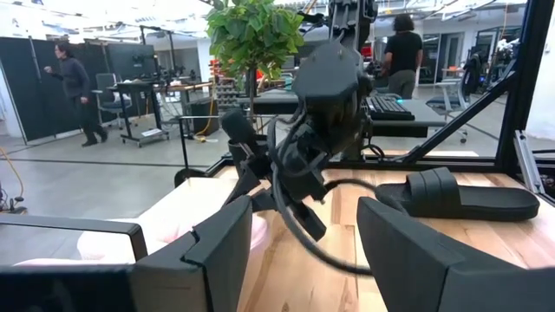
**Question:** Which of the two, the surface at [238, 212] or the surface at [442, 257], is further from the camera?
**Answer:** The surface at [238, 212] is further.

**Question:** The surface at [485, 222] and the surface at [40, 286]: which is further from the camera?
**Answer:** The surface at [485, 222], I'd say.

**Question:** How far off is the surface at [289, 235] from whoever took this picture? Roughly is fine.
**Answer:** It's 466 millimetres away.

**Question:** Does the surface at [303, 160] or the surface at [185, 34] sit farther from the camera?
**Answer:** Farther: the surface at [185, 34]

**Question:** Roughly how far is the surface at [303, 160] from the surface at [289, 235] in the actual scene? Roughly is fine.
**Answer:** ~218 millimetres

**Question:** Q: distance between the surface at [485, 222] and the surface at [238, 212]? Roughly is fine.
**Answer:** I'd say 560 millimetres.

